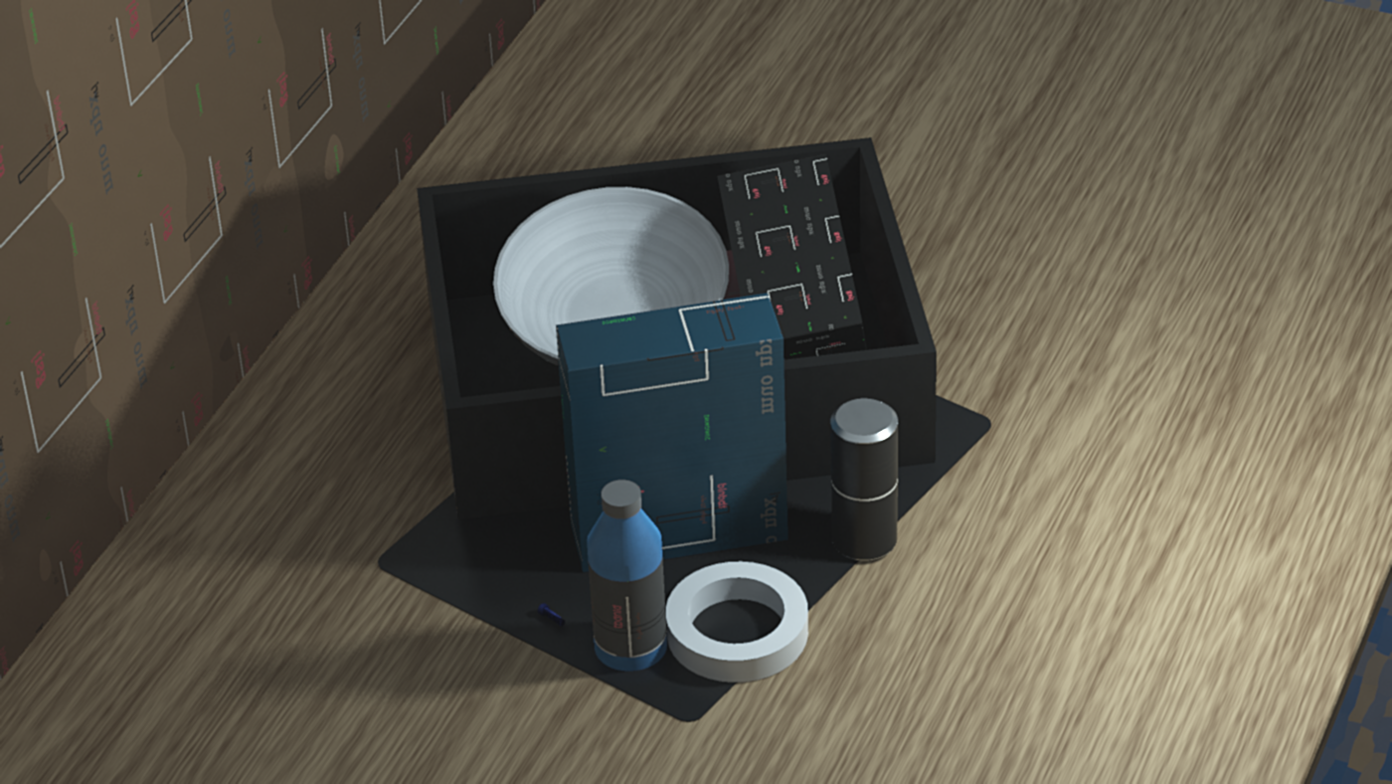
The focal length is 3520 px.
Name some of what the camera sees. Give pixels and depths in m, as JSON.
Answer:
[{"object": "bolt", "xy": [550, 614], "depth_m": 2.806}]

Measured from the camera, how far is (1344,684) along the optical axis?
8.976 ft

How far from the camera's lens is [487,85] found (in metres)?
3.381

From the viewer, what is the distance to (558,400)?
2.839m

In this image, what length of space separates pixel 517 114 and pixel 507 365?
37.7cm

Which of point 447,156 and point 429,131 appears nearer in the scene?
point 447,156

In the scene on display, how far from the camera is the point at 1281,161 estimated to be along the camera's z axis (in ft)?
10.644

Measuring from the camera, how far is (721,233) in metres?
3.119

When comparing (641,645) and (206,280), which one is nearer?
(641,645)

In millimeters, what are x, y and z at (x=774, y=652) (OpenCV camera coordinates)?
(61, 202, 2740)

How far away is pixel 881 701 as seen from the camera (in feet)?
8.958

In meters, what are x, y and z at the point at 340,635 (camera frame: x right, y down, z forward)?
(-0.283, 0.194, 2.808)

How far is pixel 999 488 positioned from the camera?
2915mm

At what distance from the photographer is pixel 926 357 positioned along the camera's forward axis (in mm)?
2865

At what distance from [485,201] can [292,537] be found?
1.183 ft

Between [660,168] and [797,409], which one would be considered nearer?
[797,409]

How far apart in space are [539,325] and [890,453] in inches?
13.75

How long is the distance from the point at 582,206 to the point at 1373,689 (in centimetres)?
120.4
